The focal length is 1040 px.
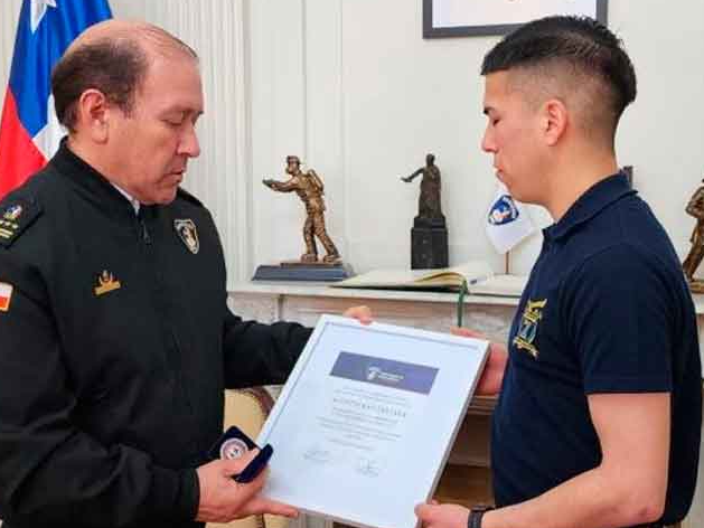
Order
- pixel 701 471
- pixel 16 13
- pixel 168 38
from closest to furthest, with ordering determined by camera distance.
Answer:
pixel 168 38 → pixel 701 471 → pixel 16 13

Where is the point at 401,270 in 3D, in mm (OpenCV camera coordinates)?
(153, 19, 3226)

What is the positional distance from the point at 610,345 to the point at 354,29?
7.06 ft

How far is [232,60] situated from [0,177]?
0.81 metres

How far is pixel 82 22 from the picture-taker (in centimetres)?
324

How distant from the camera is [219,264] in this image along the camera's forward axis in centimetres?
186

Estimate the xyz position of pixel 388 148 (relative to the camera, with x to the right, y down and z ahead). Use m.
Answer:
(0.12, -0.36, 3.24)

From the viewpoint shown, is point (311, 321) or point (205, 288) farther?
point (311, 321)

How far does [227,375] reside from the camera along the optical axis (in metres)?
1.97

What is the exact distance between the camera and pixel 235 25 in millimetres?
3267

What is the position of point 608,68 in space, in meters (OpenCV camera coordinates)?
(0.35, -0.27, 1.42)

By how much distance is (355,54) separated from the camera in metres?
3.26

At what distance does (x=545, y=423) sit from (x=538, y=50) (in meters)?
0.51

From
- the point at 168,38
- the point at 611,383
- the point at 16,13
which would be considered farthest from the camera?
the point at 16,13

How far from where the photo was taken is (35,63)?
3249mm

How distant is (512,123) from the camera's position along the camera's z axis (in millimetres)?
1450

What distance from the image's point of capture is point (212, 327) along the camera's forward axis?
1751 millimetres

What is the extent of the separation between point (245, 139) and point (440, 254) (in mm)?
733

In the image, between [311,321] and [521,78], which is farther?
[311,321]

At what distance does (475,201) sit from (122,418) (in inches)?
71.5

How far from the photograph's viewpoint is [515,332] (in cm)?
149

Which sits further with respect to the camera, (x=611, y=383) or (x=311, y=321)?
(x=311, y=321)

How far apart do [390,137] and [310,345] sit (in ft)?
4.99
